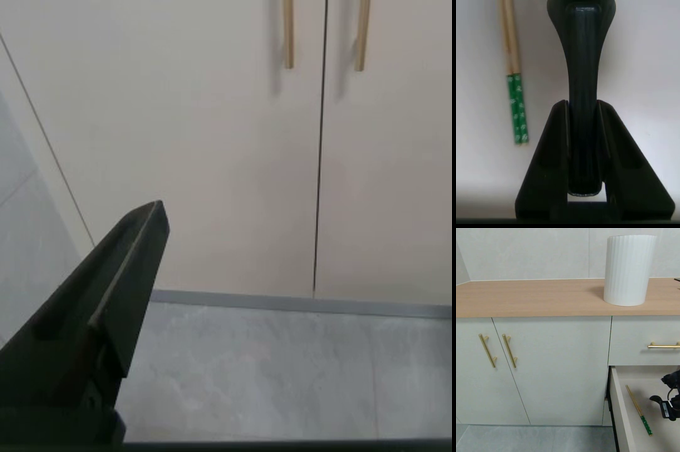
Roughly how far is the cabinet doors at column 321, row 113 from pixel column 398, row 221 in the actual scene in centimeters? No need to be exact.
Answer:
approximately 23 centimeters
Roughly how far is pixel column 99, row 224 from pixel column 106, row 81 in the actual scene in centimeters? No need to be exact.
Answer:
approximately 27 centimeters
Roughly how far is pixel column 202, row 347 from pixel column 269, row 256 in the actual scene in centimeters? No need to be exact.
Answer:
approximately 28 centimeters
Roughly how far is pixel column 330, row 160 from pixel column 93, row 222 in the actual scene in centimeters? No need to be exact.
Answer:
approximately 43 centimeters
The cabinet doors at column 321, row 113 — depth in centimeters? No need to be exact.
Answer:
approximately 54 centimeters
